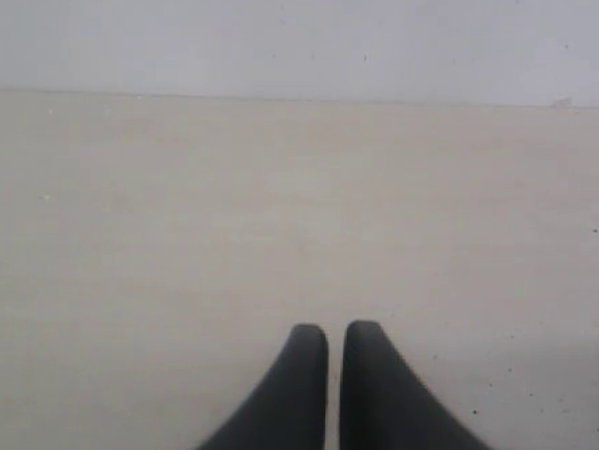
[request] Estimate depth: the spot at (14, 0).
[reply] 65.6 cm
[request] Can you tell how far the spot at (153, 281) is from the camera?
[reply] 45.6 cm
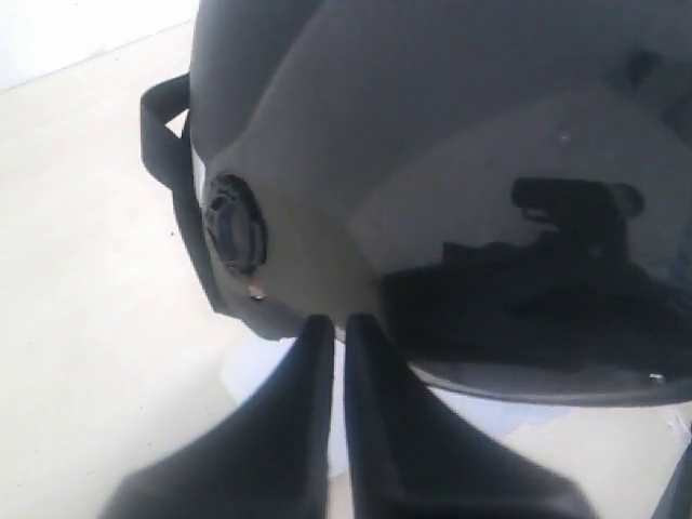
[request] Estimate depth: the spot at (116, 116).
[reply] 59.2 cm
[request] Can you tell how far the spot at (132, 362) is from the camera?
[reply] 45.2 cm
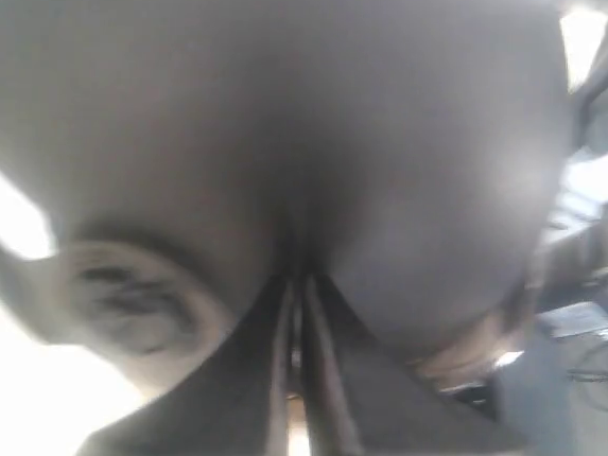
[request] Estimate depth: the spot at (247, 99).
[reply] 11.0 cm
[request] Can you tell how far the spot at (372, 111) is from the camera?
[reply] 11.3 cm
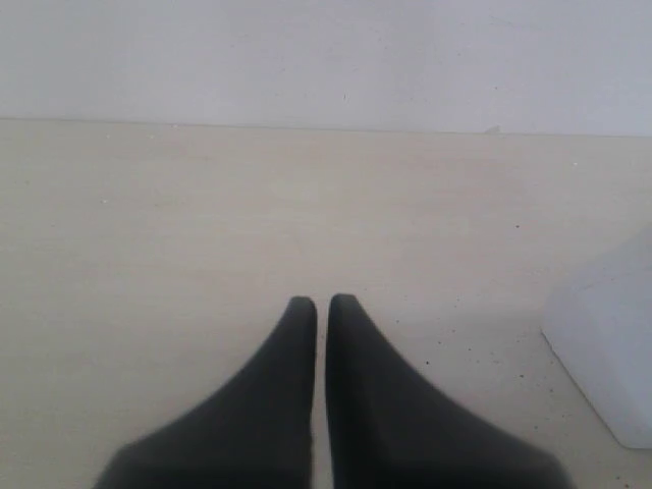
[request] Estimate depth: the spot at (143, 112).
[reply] 69.1 cm
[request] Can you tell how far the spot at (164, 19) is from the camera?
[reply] 62.3 cm
